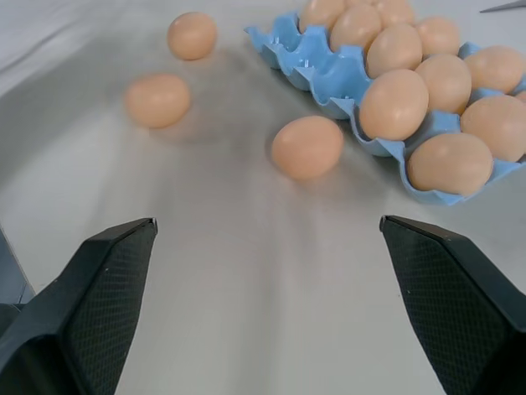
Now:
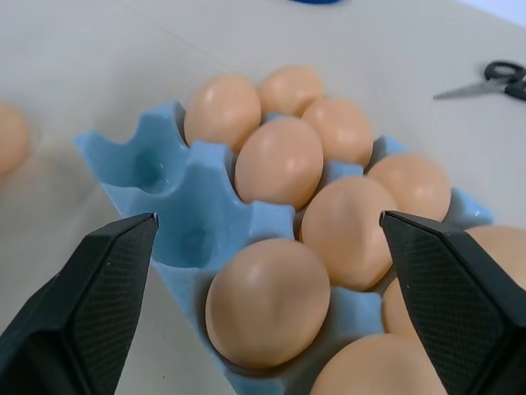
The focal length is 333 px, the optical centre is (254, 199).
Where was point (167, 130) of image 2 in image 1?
[289, 27]
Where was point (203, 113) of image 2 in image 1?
[310, 15]
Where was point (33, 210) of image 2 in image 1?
[219, 72]
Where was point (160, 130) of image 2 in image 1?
[285, 27]
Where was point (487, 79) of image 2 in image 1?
out of view
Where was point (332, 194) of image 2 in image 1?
[385, 38]
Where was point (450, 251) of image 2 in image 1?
on the gripper
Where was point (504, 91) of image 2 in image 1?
out of view
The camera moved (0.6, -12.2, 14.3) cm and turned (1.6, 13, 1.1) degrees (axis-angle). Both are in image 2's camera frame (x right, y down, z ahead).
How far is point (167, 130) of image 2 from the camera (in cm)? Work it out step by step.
Same point in image 1: (289, 27)
Lens distortion: small
With the camera's turn undone = (289, 27) rotated by (-1.6, -13, -1.1) degrees = (210, 38)
Shift in y = 38 − 130 = -92 px
Pixels from centre = 38 − 199 = -161 px
Depth = (focal length × move down − pixels from centre × move ahead) ÷ shift = (333 × (-12.2) − (-161) × 14.3) ÷ (-92) = (-4062.6 − (-2302.3)) ÷ (-92) = -1760.3 ÷ (-92) = 19.1 cm
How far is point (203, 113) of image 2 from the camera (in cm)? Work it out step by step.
Same point in image 1: (310, 15)
Lens distortion: small
With the camera's turn undone = (310, 15) rotated by (-1.6, -13, -1.1) degrees = (230, 29)
Shift in y = 29 − 113 = -84 px
Pixels from centre = 29 − 199 = -170 px
Depth = (focal length × move down − pixels from centre × move ahead) ÷ shift = (333 × (-12.2) − (-170) × 14.3) ÷ (-84) = (-4062.6 − (-2431)) ÷ (-84) = -1631.6 ÷ (-84) = 19.4 cm
